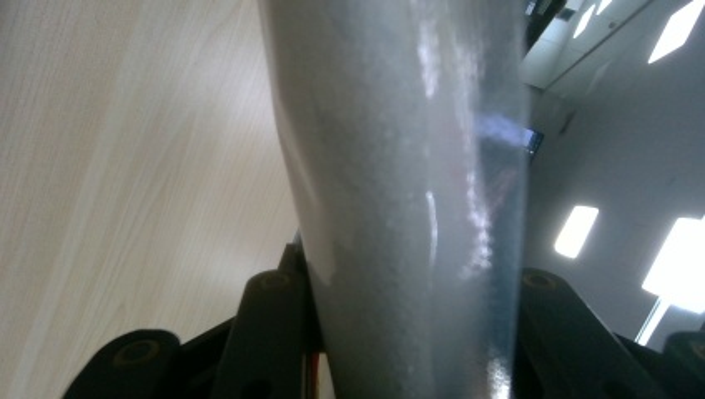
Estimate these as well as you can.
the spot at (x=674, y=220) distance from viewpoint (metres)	2.5
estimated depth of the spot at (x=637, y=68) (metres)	3.1
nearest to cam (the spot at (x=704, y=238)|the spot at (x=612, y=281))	spot at (x=704, y=238)
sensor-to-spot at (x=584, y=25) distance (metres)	3.7
